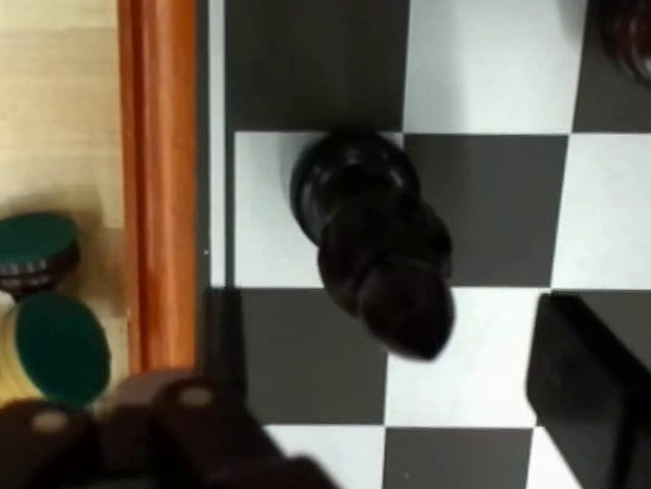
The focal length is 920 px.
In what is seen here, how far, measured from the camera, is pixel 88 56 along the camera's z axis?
0.226 meters

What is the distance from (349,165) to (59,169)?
0.079m

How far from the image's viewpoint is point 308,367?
0.239 meters

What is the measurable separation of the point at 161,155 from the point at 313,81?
0.041m

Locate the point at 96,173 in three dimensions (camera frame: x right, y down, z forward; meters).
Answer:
(-0.060, -0.019, 0.235)

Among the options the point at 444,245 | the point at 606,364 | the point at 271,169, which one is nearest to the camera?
the point at 606,364

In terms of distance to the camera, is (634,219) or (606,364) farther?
(634,219)

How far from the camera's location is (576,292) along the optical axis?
9.36 inches

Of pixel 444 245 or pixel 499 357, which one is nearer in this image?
pixel 444 245

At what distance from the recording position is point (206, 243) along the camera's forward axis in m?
0.225

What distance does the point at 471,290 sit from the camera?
23.5cm

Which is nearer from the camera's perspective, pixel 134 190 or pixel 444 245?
pixel 444 245

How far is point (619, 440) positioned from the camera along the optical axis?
14.1 cm

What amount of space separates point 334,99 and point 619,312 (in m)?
0.091

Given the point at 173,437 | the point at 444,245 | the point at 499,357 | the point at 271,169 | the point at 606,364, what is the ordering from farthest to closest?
the point at 499,357 → the point at 271,169 → the point at 444,245 → the point at 606,364 → the point at 173,437

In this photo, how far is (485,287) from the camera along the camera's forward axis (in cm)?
23.5

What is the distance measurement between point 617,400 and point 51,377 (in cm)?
12.7

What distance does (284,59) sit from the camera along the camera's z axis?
8.36 inches

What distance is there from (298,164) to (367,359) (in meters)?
0.056

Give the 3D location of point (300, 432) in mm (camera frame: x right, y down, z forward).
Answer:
(-7, 50, 245)

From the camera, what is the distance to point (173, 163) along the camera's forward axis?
22.0 centimetres

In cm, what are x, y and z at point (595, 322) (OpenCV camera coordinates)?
(4.4, 1.3, 15.6)

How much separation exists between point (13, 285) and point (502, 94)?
0.412ft
